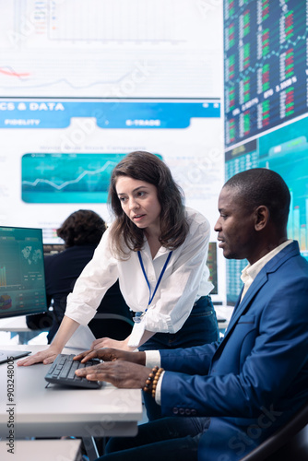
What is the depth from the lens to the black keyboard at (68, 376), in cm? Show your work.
Opposite edges: (44, 379), (101, 383)
Actual span across the view ≈ 14.9 cm
Apparent span = sqrt((101 - 44)^2 + (383 - 379)^2) = 57 px
Focal length ≈ 440 px
Distance from the camera = focal length * actual span / apparent span = 440 * 14.9 / 57 = 115.0 cm
